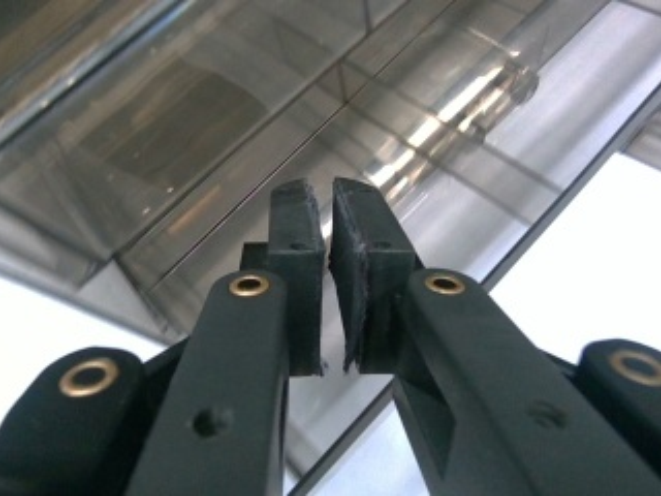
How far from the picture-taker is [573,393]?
0.188 feet

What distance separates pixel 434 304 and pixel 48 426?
0.189ft

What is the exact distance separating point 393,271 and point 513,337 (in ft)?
0.083

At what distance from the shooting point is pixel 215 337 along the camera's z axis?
0.213 ft

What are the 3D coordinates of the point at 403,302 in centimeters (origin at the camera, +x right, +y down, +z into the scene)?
(1.3, 1.0, 8.2)

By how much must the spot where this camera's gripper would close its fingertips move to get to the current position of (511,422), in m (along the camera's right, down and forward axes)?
(0.024, 0.024, -0.055)

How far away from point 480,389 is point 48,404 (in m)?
0.055

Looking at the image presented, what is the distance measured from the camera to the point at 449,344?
0.217 ft

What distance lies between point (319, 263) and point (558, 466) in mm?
50

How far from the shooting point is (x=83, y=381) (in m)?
0.059

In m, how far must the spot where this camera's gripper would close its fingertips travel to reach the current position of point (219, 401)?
0.060

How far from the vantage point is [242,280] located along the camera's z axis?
0.260 ft

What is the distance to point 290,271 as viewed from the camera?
8.4 cm

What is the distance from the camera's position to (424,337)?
7.3 cm

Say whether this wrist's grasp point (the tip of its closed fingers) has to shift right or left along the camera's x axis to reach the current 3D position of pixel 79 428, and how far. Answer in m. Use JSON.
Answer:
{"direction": "left", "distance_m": 0.027}

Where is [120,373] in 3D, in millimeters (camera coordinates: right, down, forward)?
(-30, 18, 61)

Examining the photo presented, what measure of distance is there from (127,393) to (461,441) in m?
0.045

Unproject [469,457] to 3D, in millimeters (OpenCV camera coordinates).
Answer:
(18, 27, 59)

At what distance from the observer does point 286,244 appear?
0.086 metres

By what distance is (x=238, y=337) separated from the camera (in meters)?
0.065
